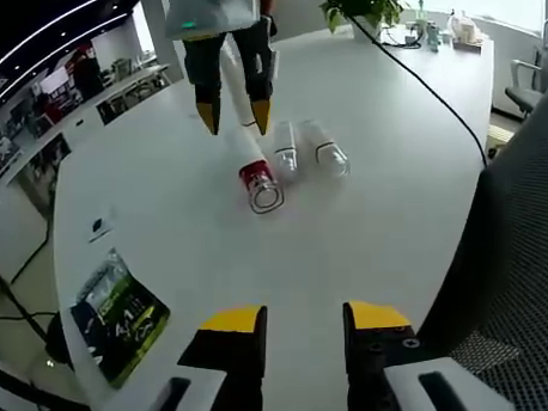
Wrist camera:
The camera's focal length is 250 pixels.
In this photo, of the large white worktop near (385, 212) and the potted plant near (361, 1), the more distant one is the potted plant.
